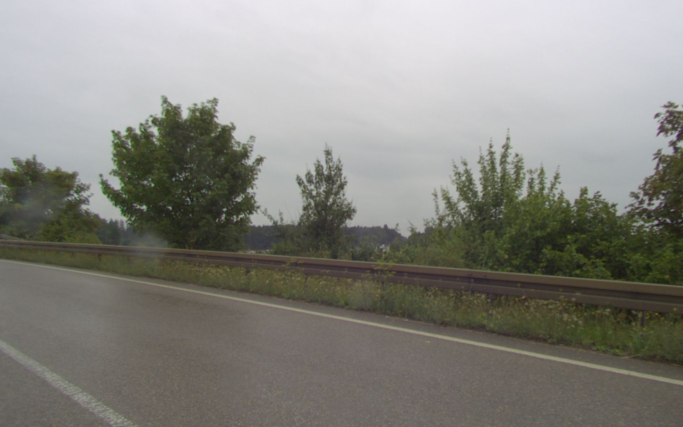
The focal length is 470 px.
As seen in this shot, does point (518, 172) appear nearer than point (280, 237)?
Yes

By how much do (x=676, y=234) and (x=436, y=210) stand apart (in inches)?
311

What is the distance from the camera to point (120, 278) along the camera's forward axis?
1245 cm

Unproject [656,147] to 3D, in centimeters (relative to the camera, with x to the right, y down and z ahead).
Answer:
(635, -129, 916)

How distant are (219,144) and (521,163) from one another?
38.7ft

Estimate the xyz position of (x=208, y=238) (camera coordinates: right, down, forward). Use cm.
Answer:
(-504, 92, 1818)

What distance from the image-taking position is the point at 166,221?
2100 cm

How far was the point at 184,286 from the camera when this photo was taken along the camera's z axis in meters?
10.7

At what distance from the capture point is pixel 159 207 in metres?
18.5

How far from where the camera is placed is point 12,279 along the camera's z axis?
1248 cm

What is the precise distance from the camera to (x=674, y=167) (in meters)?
8.12

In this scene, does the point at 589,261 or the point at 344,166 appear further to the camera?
the point at 344,166

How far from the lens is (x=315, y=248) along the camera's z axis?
1631 centimetres

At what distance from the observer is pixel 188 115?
63.0 ft

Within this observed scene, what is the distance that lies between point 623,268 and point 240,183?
1581 cm

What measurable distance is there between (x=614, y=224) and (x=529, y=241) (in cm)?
151

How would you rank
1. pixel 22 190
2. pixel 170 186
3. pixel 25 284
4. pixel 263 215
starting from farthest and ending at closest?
pixel 22 190
pixel 263 215
pixel 170 186
pixel 25 284

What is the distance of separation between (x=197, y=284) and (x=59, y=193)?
71.0ft

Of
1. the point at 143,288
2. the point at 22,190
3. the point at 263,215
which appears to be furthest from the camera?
the point at 22,190

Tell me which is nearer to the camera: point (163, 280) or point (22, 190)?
point (163, 280)

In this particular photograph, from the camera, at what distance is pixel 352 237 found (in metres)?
16.7

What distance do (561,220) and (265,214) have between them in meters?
12.1

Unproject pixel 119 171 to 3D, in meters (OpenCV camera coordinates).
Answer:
(-8.90, -1.66, 19.39)
